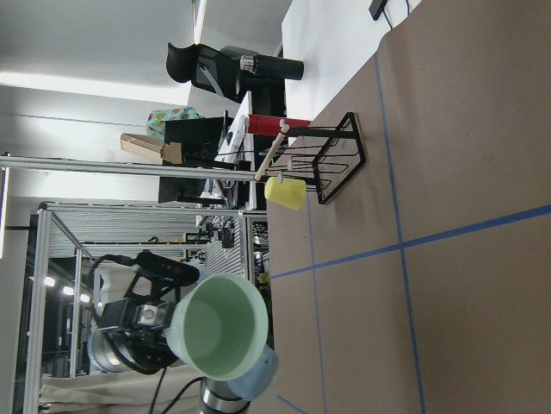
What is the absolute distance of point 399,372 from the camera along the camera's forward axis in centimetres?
78.5

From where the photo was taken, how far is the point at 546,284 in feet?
1.714

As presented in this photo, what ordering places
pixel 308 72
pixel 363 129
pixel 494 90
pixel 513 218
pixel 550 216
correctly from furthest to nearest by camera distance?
pixel 308 72 > pixel 363 129 > pixel 494 90 > pixel 513 218 > pixel 550 216

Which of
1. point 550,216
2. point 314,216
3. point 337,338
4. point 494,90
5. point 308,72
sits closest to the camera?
point 550,216

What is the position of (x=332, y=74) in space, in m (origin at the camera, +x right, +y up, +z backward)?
(0.196, 0.450, -1.366)

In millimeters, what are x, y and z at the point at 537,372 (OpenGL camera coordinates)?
(351, -223, -530)

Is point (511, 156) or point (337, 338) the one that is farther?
point (337, 338)

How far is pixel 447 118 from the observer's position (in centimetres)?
70.0

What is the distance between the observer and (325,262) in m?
1.135

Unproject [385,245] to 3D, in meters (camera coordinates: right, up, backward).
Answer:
(0.234, -0.085, -0.849)

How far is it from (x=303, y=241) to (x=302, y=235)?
0.71 inches

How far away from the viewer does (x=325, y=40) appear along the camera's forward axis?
4.677ft

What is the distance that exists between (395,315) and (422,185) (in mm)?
271

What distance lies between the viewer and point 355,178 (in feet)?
3.206

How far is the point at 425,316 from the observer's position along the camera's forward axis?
0.721 meters

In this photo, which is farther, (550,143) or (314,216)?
(314,216)

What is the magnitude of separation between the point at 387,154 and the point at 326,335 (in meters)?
0.539

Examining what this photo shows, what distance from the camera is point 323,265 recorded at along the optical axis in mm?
1138

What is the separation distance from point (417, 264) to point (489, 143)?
0.824ft

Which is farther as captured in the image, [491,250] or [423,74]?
[423,74]

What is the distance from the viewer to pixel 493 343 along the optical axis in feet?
1.948

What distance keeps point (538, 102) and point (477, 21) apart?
0.618 ft

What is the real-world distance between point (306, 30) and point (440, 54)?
39.03 inches
